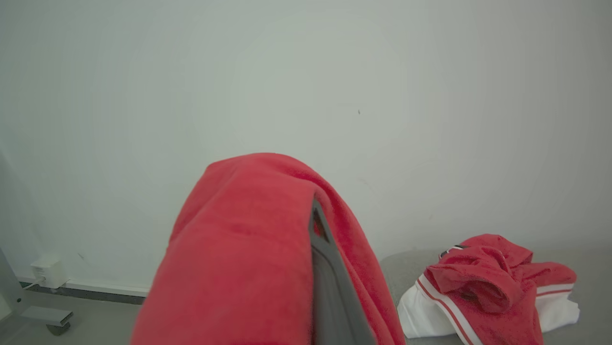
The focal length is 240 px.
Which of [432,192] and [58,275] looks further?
[58,275]

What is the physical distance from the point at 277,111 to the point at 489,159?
0.478 metres

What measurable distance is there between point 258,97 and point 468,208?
1.800 feet

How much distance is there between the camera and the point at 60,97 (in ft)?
1.866

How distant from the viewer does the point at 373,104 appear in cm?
49.5

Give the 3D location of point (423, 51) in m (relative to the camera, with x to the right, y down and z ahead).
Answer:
(0.232, -0.272, 0.450)

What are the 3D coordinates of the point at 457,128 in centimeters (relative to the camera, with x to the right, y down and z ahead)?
(32.4, -13.2, 48.9)

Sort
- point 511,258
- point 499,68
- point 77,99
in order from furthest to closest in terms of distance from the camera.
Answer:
1. point 77,99
2. point 499,68
3. point 511,258

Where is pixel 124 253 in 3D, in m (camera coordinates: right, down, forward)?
(-0.568, 0.199, 0.722)

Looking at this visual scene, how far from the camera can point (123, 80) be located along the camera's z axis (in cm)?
53.7

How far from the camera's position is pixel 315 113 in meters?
0.515

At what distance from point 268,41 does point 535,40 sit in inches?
20.44

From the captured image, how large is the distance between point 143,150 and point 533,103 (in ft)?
2.922

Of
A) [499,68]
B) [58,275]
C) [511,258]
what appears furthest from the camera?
[58,275]

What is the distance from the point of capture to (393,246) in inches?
23.80

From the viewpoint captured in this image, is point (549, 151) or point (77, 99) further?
point (77, 99)

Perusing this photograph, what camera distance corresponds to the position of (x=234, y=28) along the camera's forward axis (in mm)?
475

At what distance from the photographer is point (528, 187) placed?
1.671 feet

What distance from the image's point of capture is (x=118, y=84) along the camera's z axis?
0.542m

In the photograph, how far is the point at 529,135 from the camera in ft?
1.553

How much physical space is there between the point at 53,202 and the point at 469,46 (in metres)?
1.161

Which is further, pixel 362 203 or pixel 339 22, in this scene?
pixel 362 203

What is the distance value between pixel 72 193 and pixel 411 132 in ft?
3.082
